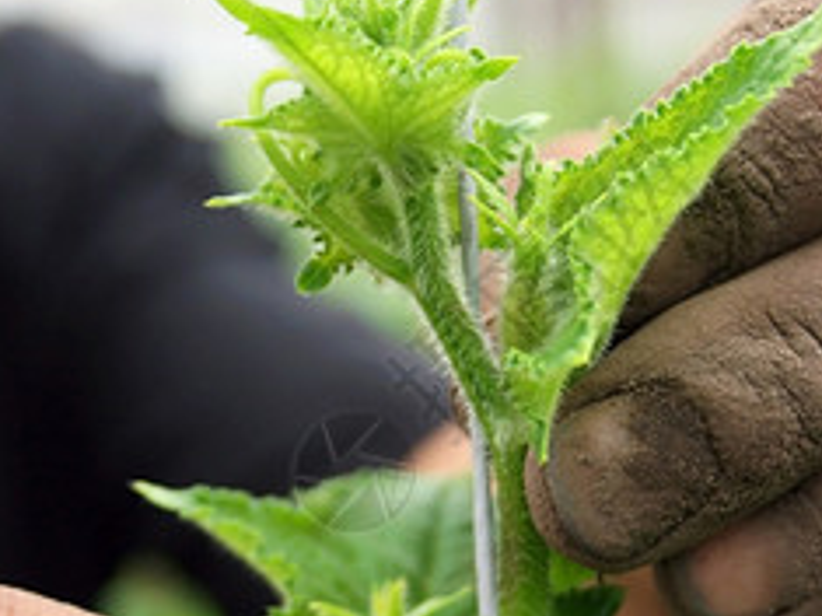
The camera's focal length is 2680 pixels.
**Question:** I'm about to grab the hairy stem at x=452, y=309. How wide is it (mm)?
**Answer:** I'd estimate 5 mm.

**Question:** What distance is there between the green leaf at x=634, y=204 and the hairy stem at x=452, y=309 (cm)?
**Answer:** They're about 2.2 cm apart.

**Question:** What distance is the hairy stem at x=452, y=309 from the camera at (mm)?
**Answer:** That's 269 mm.

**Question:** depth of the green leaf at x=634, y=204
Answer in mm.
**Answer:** It's 260 mm away.

